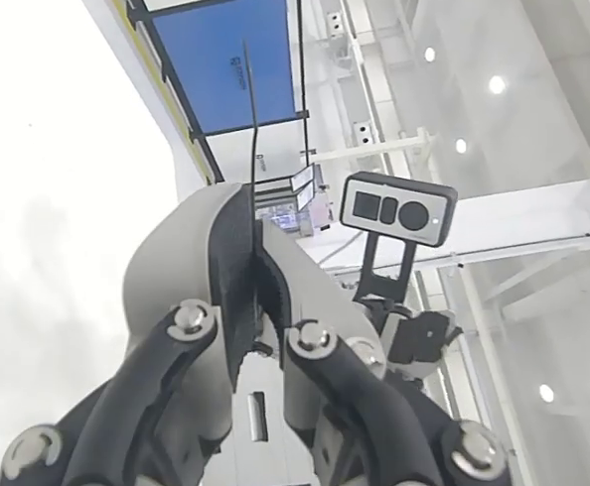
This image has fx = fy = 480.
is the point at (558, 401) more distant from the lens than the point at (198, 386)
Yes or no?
Yes
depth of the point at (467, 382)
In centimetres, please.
About 544 centimeters
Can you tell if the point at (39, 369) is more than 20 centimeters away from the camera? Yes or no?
Yes
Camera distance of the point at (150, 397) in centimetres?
About 8 centimeters
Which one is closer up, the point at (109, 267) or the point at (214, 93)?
The point at (109, 267)
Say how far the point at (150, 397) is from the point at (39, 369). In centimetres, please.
About 29 centimeters
